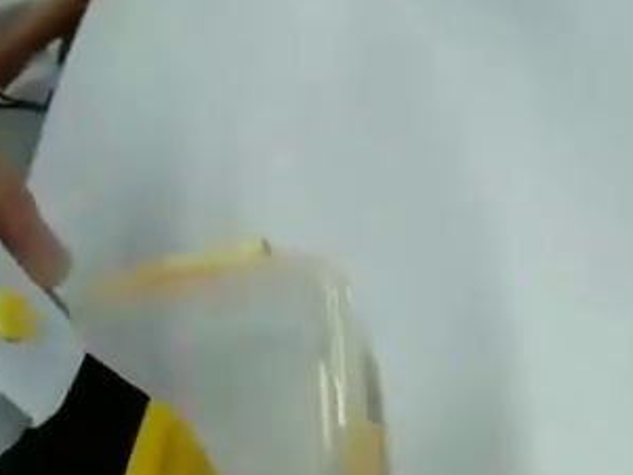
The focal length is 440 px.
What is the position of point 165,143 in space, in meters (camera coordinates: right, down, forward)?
(-0.101, -0.067, 0.290)

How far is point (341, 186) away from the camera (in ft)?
0.792

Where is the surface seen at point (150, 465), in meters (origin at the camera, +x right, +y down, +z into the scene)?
(-0.033, 0.044, 0.075)

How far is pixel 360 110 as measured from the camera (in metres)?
0.263

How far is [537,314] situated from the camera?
0.623ft

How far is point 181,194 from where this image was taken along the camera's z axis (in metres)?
0.266

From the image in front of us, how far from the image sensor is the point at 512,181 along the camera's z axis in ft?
0.728

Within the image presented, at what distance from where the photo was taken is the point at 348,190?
0.239m

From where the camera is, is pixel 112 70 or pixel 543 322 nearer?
pixel 543 322

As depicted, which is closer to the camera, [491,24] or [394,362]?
[394,362]

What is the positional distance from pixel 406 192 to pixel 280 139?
0.083m

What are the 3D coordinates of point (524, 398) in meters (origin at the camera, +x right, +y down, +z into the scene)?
(0.095, 0.067, 0.174)

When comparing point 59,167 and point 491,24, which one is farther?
point 59,167

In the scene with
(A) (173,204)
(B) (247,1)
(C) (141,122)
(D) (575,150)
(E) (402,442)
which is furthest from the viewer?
(B) (247,1)

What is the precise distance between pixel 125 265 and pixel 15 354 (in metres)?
0.208

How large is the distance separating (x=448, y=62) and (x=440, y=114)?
0.161 feet

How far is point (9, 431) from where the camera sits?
5.5 centimetres

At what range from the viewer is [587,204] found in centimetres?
20.8

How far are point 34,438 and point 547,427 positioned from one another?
193 mm

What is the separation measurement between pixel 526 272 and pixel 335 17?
0.753 ft

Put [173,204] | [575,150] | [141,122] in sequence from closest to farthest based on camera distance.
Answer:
[575,150] → [173,204] → [141,122]

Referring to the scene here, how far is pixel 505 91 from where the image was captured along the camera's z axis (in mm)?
250

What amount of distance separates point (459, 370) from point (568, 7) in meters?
0.299
